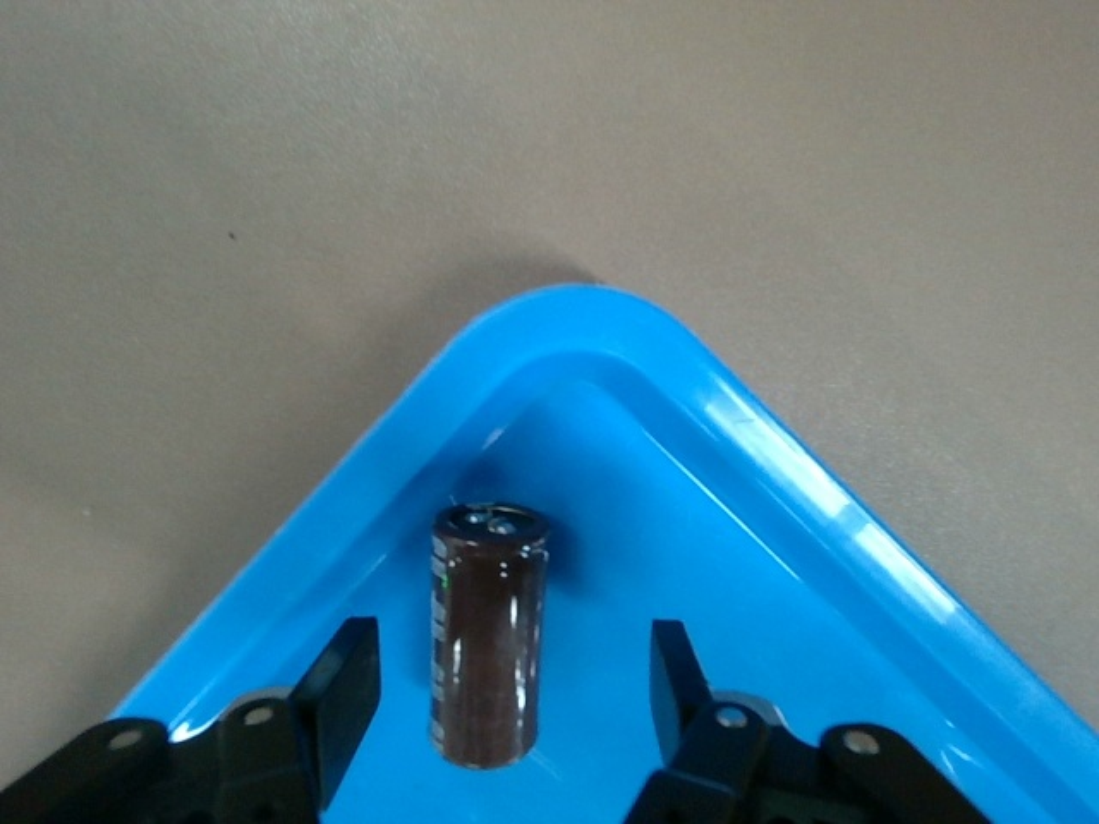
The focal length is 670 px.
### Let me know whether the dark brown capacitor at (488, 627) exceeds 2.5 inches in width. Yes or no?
No.

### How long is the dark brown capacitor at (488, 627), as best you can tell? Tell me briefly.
Somewhere around 2.6 inches.

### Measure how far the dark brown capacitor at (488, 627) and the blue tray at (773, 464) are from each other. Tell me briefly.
Around 3.0 inches, point to point.

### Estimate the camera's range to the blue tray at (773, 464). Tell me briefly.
The blue tray at (773, 464) sits about 5.8 inches away.

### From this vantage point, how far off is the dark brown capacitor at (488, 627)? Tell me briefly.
The dark brown capacitor at (488, 627) sits about 6.2 inches away.

